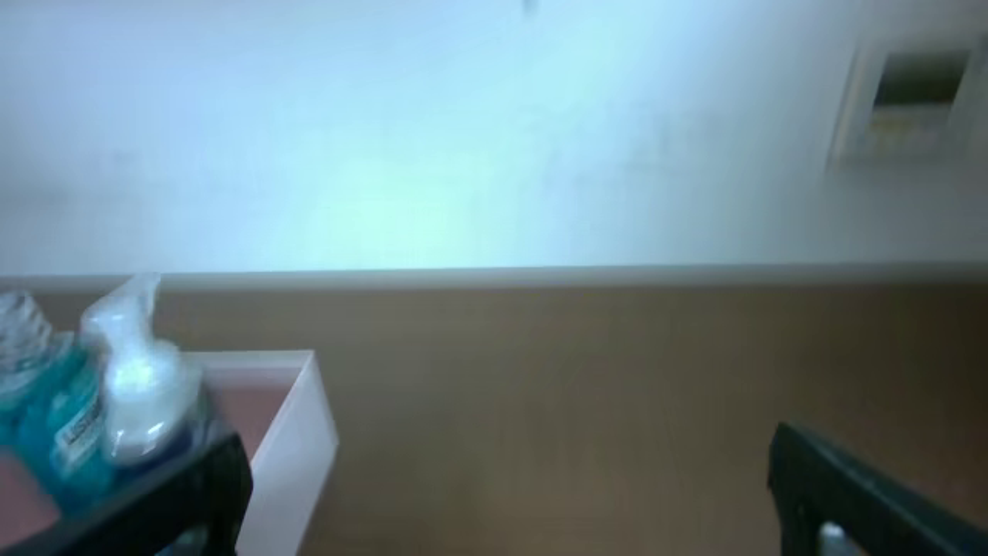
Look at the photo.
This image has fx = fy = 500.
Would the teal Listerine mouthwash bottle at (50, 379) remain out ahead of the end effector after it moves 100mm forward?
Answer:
yes
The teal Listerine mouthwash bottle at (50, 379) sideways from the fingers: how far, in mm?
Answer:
Something like 267mm to the left.
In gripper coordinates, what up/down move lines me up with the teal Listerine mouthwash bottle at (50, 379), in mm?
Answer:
It's 110mm down in the gripper's frame.
